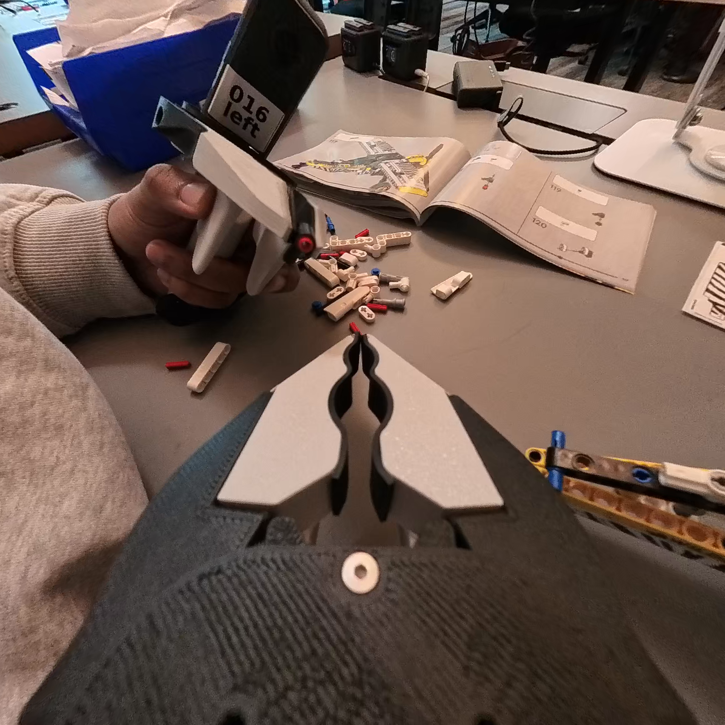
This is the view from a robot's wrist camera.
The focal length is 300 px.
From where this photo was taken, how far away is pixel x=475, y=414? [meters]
Estimated at 0.087 meters.
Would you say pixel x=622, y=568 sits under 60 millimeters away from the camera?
no
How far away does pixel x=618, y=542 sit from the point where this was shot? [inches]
About 5.6 inches from the camera.
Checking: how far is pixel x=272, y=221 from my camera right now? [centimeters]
About 10.7 centimeters from the camera.
